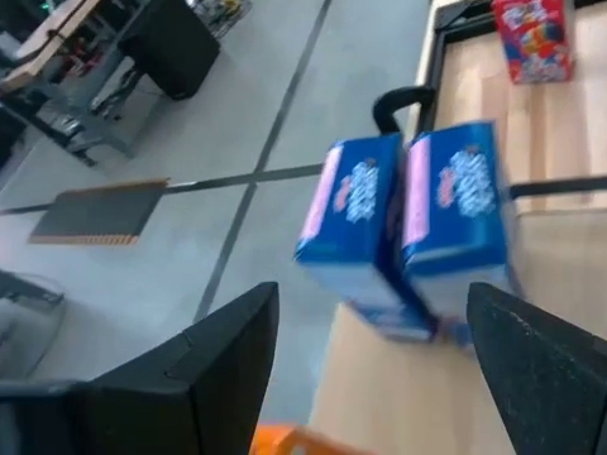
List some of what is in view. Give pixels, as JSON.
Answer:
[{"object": "orange box", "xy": [295, 441]}]

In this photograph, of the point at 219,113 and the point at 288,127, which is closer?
the point at 288,127

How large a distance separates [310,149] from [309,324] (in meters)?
1.008

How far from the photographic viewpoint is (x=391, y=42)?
2.360 m

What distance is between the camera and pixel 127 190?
3104 mm

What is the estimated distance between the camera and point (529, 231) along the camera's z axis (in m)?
0.261

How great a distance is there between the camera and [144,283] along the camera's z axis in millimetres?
2335

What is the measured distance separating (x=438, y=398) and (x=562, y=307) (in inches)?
3.59

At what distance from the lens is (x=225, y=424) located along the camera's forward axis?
0.072 m

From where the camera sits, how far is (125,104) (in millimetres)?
3937

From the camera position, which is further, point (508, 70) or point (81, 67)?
point (81, 67)

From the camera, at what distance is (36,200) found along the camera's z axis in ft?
13.028

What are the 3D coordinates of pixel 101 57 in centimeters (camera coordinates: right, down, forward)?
(-155.0, -131.6, 331.4)

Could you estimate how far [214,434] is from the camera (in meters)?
0.067

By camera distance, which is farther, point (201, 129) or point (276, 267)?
point (201, 129)

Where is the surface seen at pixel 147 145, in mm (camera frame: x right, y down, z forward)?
(-1224, -645, 3364)

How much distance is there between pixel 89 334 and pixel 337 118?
1.810 meters

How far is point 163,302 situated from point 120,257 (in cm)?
66.1
